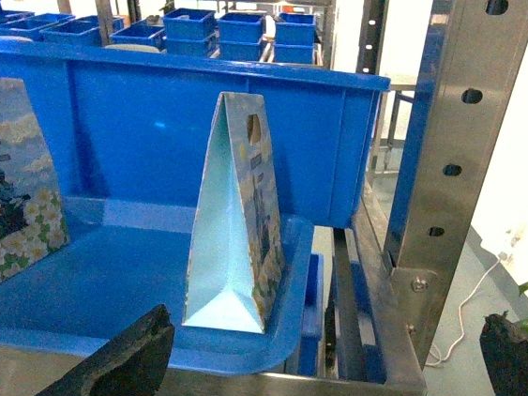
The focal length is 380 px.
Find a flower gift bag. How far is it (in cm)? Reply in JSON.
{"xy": [26, 229], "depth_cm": 32.7}
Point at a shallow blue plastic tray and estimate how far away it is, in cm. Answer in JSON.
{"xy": [103, 129], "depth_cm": 41.2}
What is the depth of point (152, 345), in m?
0.09
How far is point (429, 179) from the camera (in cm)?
26.5
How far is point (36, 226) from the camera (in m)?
0.34
